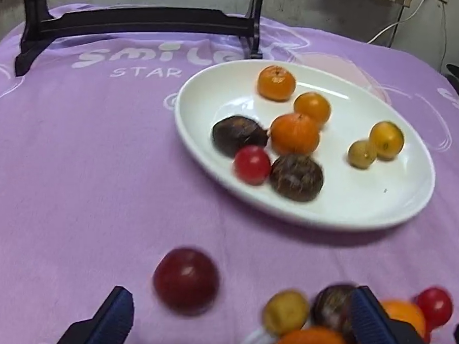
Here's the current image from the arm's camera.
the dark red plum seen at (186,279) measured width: 36 mm
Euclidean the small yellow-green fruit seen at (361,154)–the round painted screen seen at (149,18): 352 mm
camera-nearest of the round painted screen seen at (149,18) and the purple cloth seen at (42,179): the purple cloth
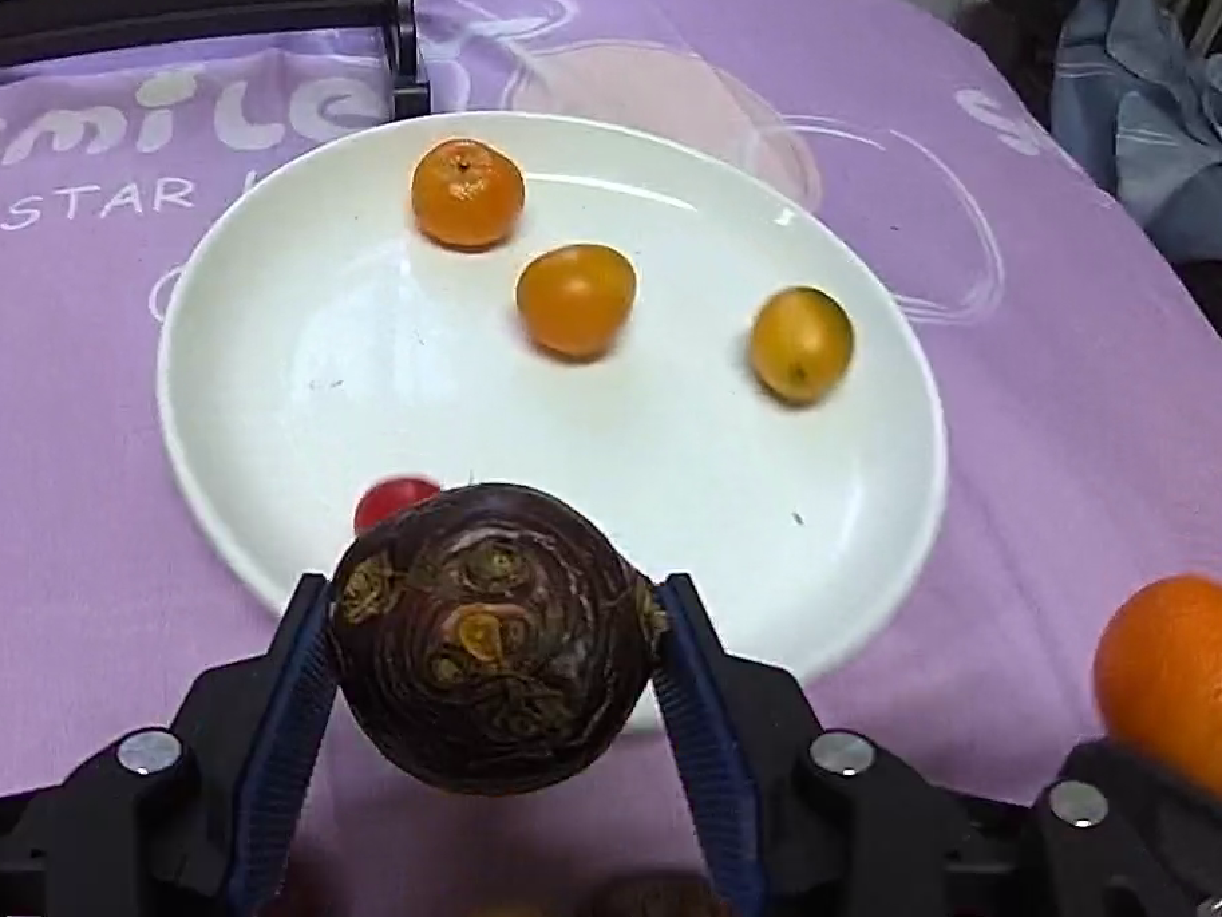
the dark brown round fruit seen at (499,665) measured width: 45 mm
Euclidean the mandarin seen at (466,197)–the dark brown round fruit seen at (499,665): 226 mm
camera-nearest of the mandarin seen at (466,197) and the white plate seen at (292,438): the white plate
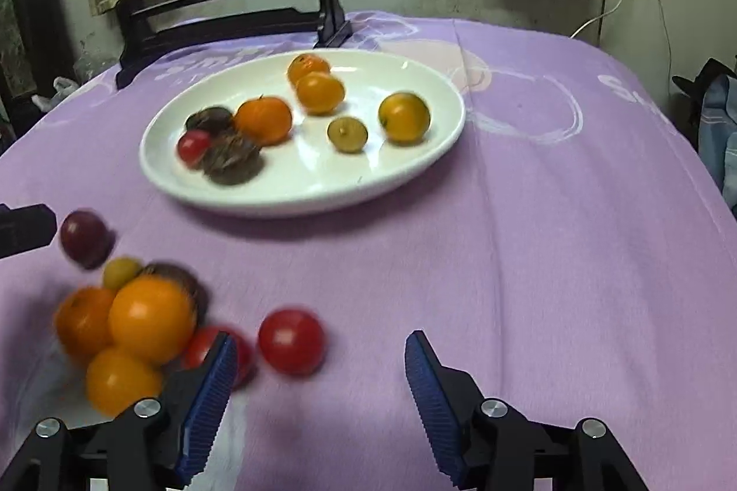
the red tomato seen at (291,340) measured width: 29 mm
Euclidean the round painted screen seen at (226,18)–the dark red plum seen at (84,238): 408 mm
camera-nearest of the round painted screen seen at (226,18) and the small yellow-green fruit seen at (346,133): the small yellow-green fruit
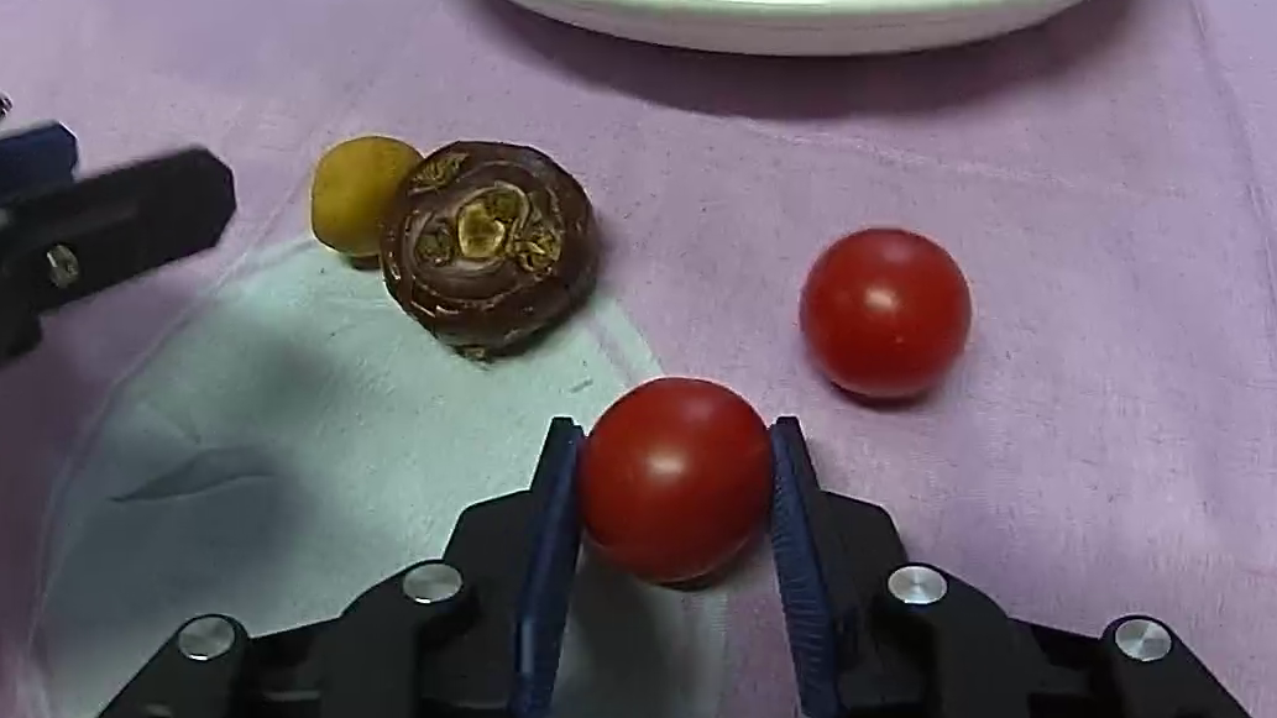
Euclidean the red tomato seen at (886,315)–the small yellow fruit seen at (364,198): 106 mm
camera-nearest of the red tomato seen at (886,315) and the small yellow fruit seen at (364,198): the red tomato
